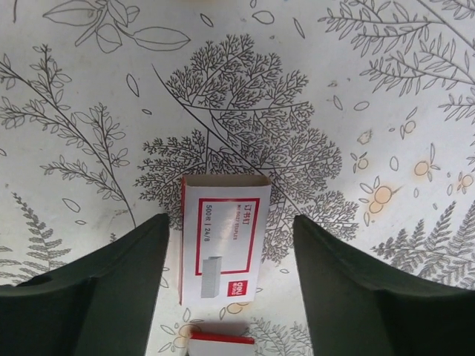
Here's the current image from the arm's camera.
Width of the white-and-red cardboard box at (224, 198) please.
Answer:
3.7 centimetres
